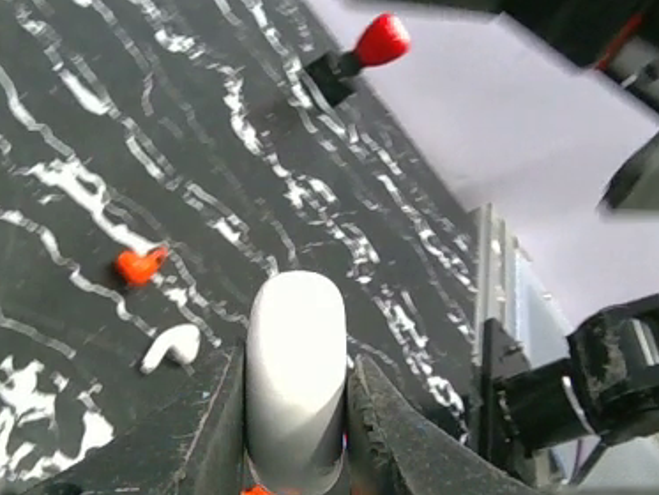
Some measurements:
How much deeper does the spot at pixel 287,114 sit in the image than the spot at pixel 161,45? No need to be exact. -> 0.09 m
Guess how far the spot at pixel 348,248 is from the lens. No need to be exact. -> 0.49 m
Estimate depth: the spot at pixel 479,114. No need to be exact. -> 0.71 m
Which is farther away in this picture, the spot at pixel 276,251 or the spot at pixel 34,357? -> The spot at pixel 276,251
